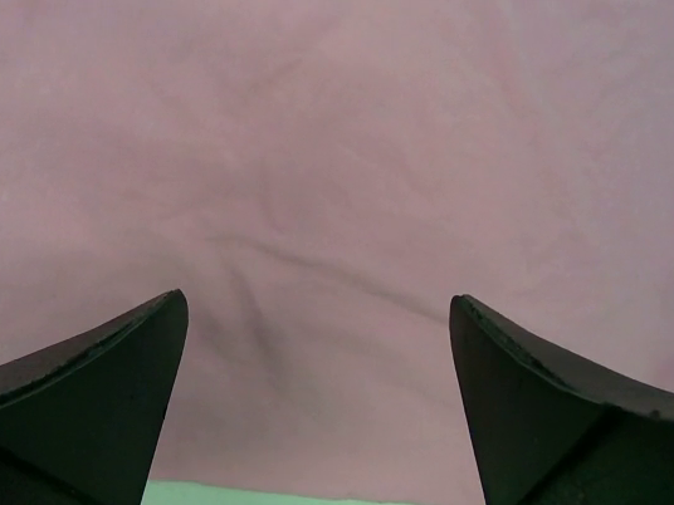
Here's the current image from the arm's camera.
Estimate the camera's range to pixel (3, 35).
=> About 8 in
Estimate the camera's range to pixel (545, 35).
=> About 13 in
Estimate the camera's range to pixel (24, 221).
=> About 8 in
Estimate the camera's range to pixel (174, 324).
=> About 5 in
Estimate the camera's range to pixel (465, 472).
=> About 13 in
